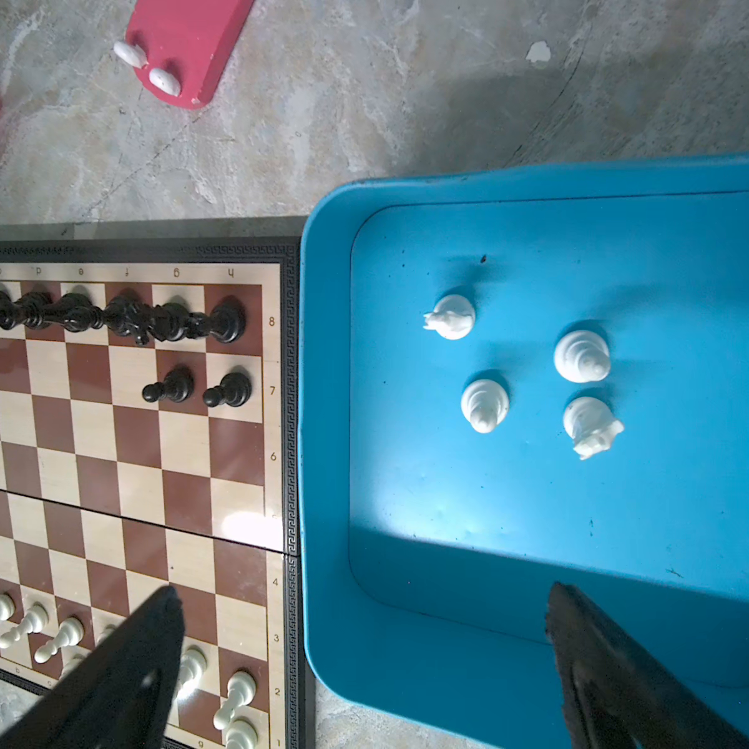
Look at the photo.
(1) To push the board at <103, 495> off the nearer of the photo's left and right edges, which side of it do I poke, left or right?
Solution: right
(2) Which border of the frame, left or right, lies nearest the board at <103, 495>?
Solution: left
